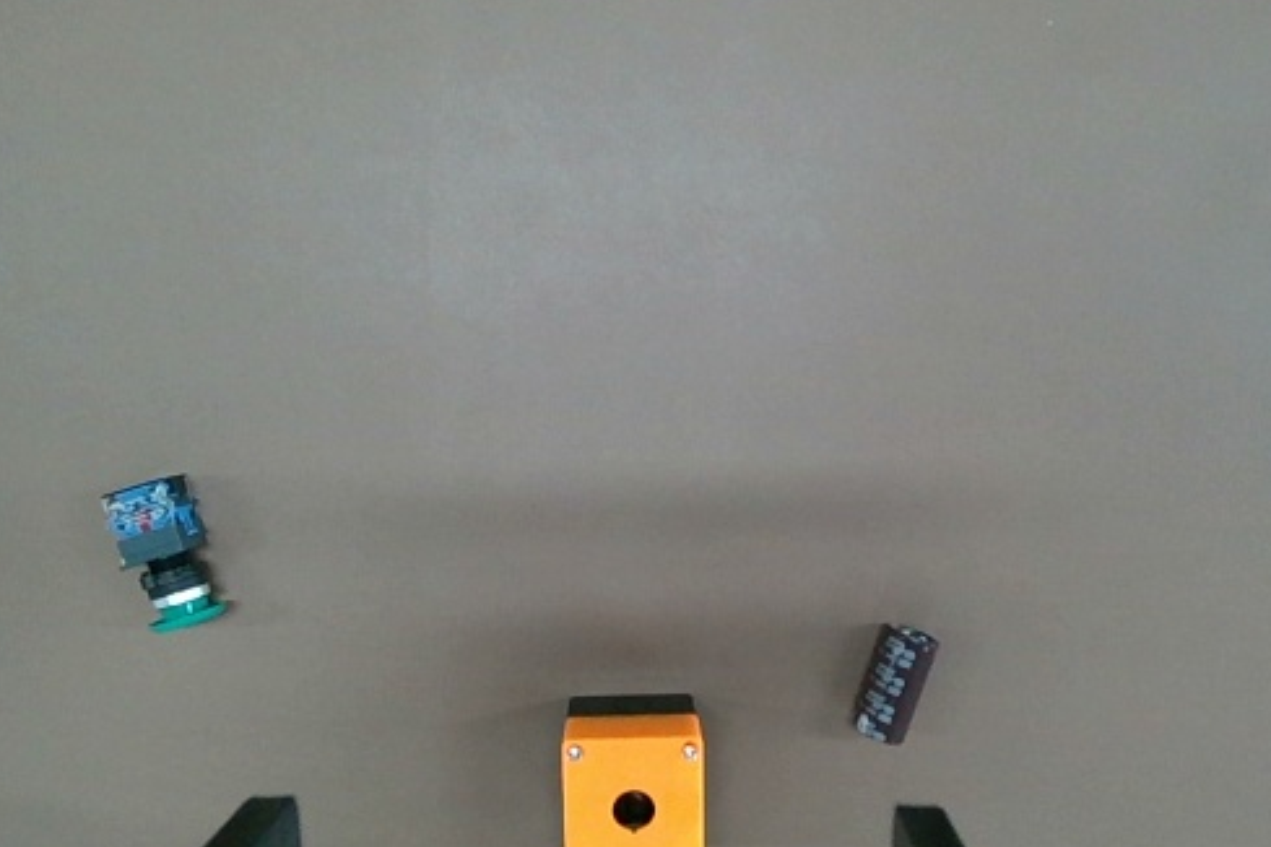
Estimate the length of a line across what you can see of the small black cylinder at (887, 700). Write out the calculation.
Real size ~ 6.5 cm
Opposite edges: (873, 739), (913, 629)
Apparent size = sqrt((913 - 873)**2 + (739 - 629)**2) = 117 px
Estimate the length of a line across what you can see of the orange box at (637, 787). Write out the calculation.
Real size ~ 7.1 cm
Opposite edges: (565, 790), (703, 786)
Apparent size = sqrt((703 - 565)**2 + (790 - 786)**2) = 138 px
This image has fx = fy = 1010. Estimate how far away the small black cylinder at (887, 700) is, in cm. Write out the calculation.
Depth = focal length * real size / apparent size = 1010 * 6.5 / 117 = 56.1 cm
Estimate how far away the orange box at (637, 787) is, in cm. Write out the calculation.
Depth = focal length * real size / apparent size = 1010 * 7.1 / 138 = 52.0 cm
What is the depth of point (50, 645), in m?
0.55
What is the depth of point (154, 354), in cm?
53.3
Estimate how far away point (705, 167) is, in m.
0.53
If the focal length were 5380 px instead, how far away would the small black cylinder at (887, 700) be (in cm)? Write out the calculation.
Depth = focal length * real size / apparent size = 5380 * 6.5 / 117 = 298.9 cm
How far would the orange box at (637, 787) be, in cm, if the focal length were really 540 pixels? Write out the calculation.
Depth = focal length * real size / apparent size = 540 * 7.1 / 138 = 27.8 cm
